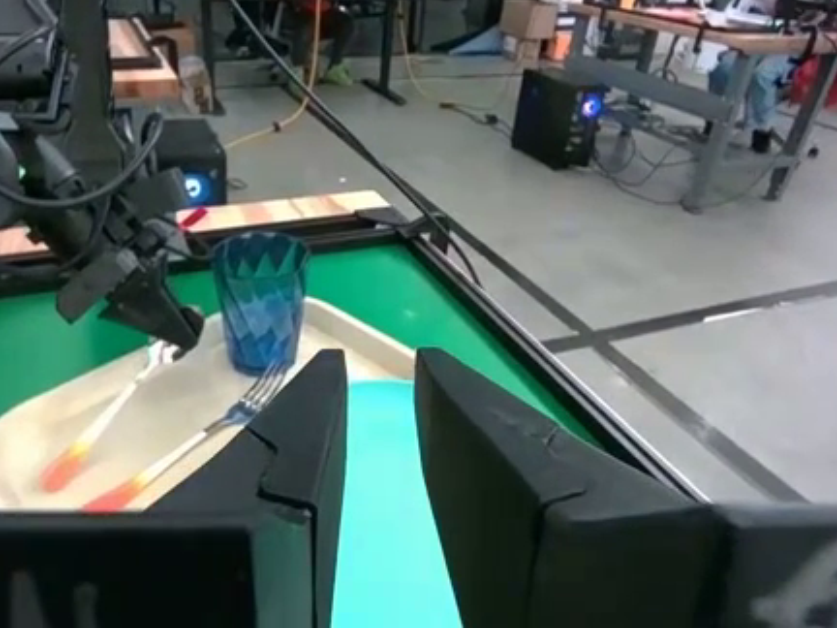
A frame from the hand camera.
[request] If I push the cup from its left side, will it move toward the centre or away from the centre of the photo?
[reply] toward the centre
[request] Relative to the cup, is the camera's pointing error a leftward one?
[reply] no
